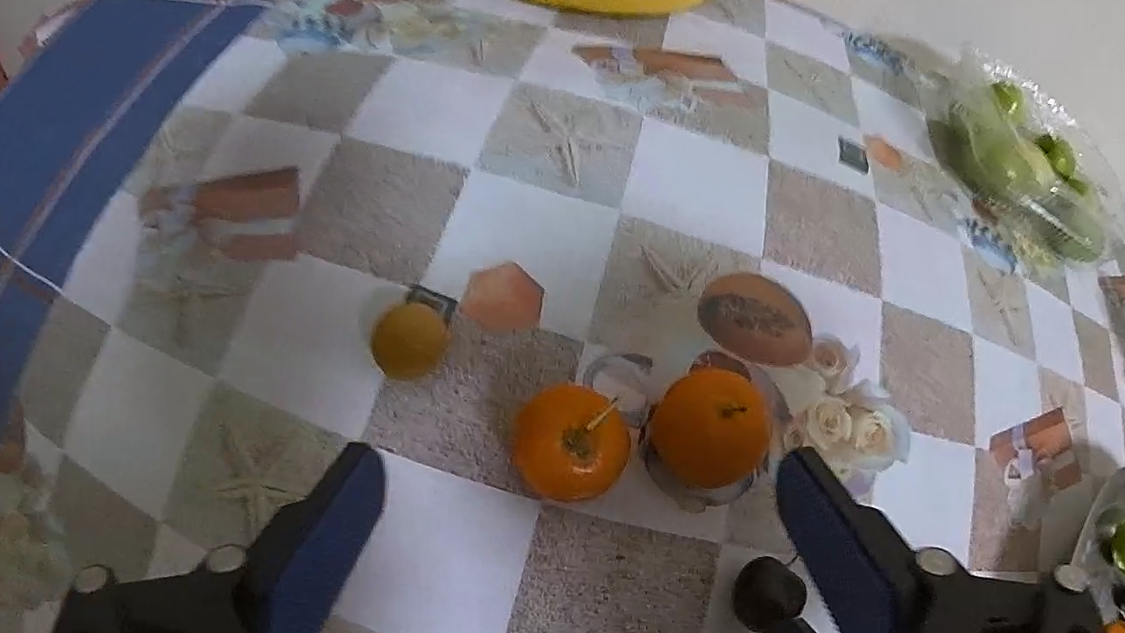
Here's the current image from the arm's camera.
Prompt: What's the grasp width for the small tan round fruit near column 408, row 339? Answer in centimetres. Format: JSON
Response: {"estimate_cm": 2.7}

